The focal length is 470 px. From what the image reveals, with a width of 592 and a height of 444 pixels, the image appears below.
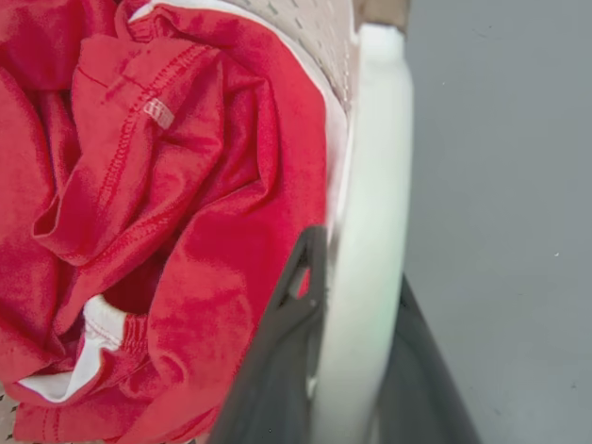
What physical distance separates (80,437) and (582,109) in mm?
309

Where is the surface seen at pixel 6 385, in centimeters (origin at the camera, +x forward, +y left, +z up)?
(22.8, 13.7, -7.7)

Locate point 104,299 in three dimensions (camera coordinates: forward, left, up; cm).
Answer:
(21.8, 8.7, -3.5)

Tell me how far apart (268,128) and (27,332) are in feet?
0.49

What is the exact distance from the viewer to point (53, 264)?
8.86 inches

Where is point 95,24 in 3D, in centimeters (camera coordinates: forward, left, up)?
(22.6, 9.6, 9.5)

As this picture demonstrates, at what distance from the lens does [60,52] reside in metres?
0.23

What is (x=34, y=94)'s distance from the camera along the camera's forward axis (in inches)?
8.81

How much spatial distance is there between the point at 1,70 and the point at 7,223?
7.0cm

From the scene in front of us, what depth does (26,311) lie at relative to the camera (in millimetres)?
227

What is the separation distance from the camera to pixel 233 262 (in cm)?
20.5

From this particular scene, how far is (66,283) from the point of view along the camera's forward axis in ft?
0.75

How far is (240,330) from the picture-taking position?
19.9cm

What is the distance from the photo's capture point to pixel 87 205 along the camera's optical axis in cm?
21.5

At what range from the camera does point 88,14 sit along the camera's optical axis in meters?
0.23

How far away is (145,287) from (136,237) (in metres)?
0.03

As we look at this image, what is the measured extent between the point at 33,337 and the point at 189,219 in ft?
0.31

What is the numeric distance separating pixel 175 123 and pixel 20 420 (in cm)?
15.1
